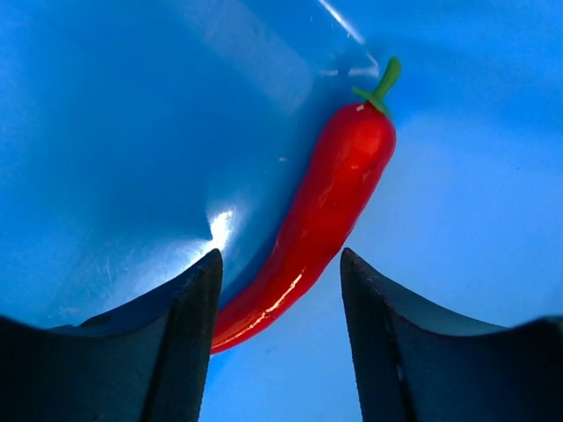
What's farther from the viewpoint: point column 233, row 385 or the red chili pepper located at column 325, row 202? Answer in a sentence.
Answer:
Point column 233, row 385 is the farther one.
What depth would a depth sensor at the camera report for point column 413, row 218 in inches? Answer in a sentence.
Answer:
It's roughly 7.8 inches from the lens.
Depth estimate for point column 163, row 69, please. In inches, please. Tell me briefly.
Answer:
5.0 inches.
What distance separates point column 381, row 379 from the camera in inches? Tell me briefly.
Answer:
Maybe 3.4 inches.
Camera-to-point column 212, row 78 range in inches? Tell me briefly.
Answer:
About 5.3 inches from the camera.
